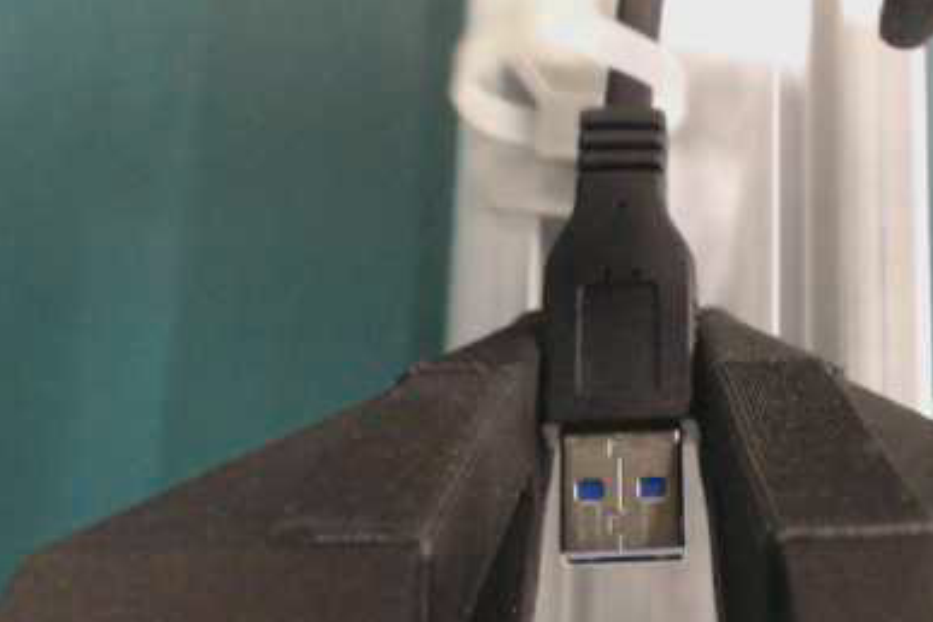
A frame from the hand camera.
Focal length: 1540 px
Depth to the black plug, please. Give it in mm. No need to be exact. 159 millimetres
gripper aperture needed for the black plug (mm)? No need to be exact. 15 millimetres
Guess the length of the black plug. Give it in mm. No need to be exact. 35 millimetres
